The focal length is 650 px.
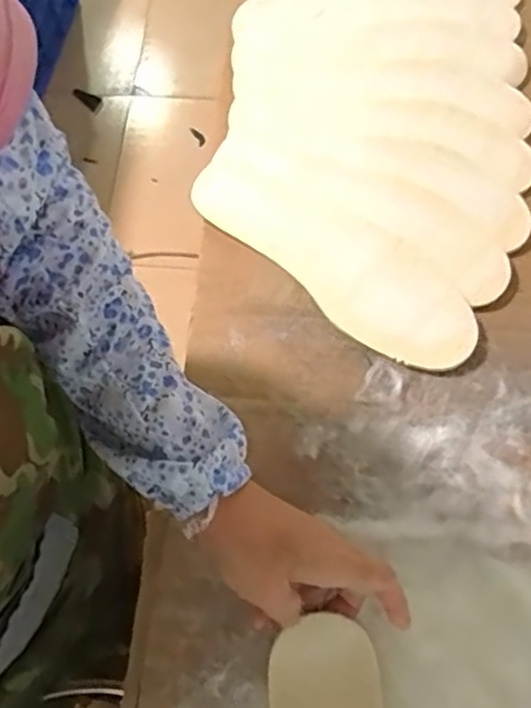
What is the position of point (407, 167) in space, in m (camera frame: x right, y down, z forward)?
(0.121, -0.162, 0.592)

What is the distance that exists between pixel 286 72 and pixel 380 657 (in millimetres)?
519

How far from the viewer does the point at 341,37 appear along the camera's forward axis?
0.666 meters

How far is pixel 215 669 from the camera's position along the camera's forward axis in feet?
1.292

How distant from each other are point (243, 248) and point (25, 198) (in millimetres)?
274

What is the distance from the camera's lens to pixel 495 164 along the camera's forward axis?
0.594 metres

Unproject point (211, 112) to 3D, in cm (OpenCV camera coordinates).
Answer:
(-13.5, -57.0, 156.9)

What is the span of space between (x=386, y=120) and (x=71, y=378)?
0.408 meters

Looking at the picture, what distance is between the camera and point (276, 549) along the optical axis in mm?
352

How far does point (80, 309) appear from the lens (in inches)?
13.52

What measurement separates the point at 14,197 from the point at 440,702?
367 mm

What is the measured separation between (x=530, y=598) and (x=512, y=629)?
0.072 ft

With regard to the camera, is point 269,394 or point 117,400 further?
point 269,394

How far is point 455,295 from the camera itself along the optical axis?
542 mm

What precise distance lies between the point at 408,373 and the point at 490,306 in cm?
8.8

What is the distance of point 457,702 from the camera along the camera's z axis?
1.261ft

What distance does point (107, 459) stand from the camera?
1.188 ft

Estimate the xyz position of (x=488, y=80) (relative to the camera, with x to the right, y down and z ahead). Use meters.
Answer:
(0.205, -0.255, 0.646)

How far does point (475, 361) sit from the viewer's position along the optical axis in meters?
0.526
